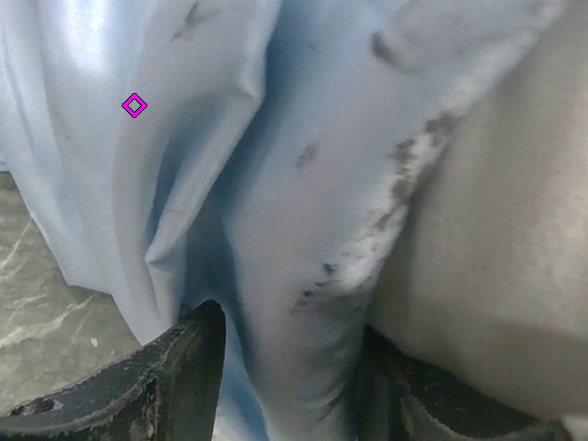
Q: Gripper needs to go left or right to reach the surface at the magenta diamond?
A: left
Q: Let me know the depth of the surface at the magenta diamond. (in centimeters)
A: 11.6 centimeters
